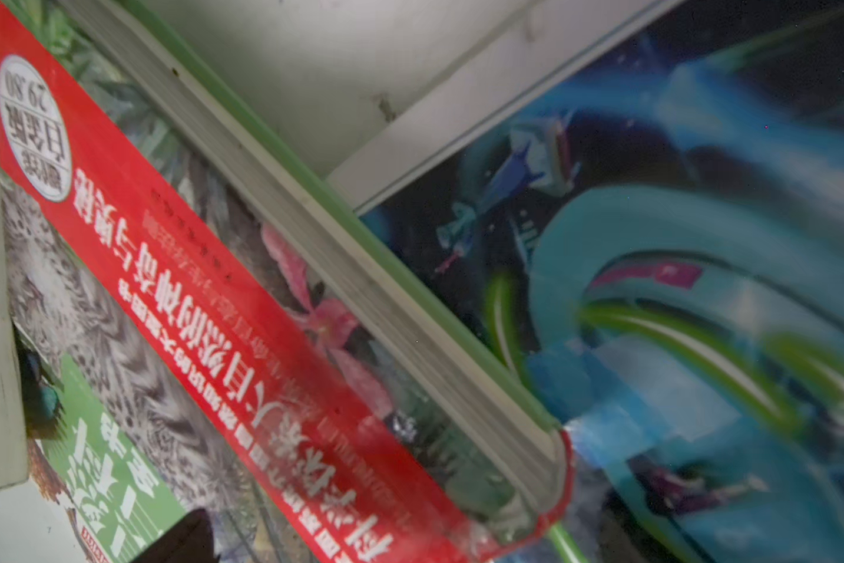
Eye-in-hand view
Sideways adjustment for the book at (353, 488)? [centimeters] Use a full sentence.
For the fingers to line up with the book at (353, 488), the hand should shift 1.1 cm left.

